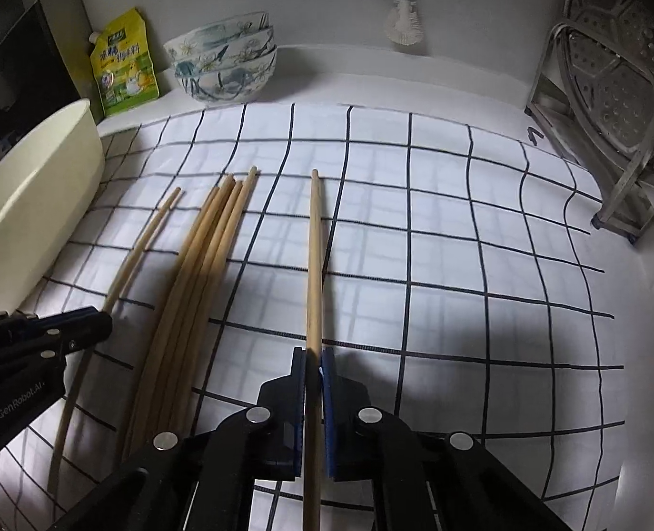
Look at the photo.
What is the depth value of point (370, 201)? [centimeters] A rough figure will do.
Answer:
19 cm
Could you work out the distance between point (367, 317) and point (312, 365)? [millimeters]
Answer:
42 mm
